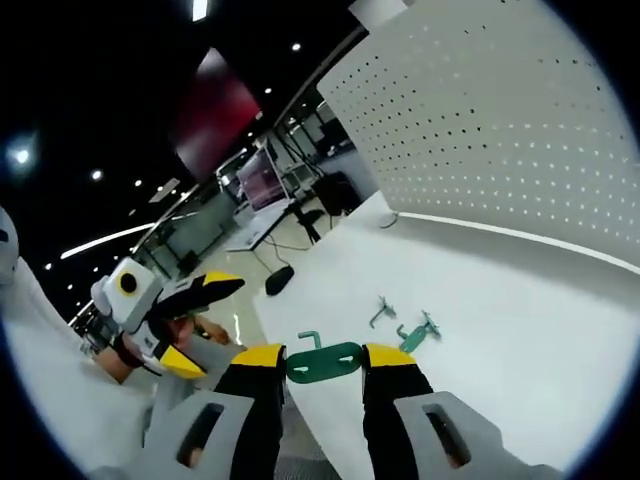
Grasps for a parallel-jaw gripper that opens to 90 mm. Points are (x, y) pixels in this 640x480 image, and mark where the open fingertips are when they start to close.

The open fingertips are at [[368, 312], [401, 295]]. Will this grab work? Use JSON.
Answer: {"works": true}

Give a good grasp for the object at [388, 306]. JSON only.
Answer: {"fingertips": [[382, 294], [394, 321]]}

